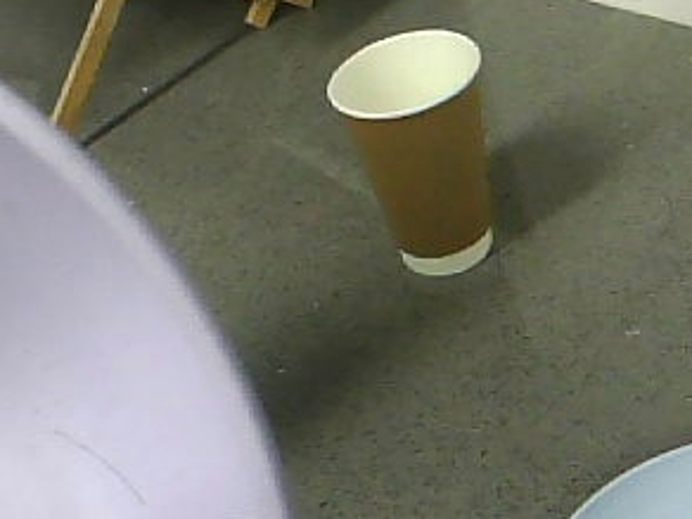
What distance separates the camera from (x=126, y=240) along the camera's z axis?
0.12 meters

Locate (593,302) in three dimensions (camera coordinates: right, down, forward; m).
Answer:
(0.144, 0.025, 0.685)

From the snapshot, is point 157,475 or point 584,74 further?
point 584,74

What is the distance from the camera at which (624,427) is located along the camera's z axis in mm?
606

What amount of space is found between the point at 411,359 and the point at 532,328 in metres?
0.07

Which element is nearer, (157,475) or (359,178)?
(157,475)

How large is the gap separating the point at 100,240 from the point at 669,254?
0.61 m

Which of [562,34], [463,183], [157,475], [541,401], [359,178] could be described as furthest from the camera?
[562,34]

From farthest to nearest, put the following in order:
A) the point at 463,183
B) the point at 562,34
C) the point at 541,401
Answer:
the point at 562,34 > the point at 463,183 > the point at 541,401

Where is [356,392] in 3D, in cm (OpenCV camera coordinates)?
(0.7, 7.6, 67.0)

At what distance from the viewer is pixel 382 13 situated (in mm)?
1013

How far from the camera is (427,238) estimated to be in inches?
28.06

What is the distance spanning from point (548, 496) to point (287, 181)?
354mm

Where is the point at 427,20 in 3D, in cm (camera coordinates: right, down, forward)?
(6.9, -19.9, 98.9)

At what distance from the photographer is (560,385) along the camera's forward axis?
0.64m

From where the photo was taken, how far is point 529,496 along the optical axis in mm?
587

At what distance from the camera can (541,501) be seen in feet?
1.91

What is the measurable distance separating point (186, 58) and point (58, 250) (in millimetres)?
912

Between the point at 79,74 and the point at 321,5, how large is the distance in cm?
23.5

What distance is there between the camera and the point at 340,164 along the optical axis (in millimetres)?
856

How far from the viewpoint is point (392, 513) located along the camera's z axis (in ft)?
1.96

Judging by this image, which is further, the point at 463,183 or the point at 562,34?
the point at 562,34

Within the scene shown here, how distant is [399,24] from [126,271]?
2.901ft
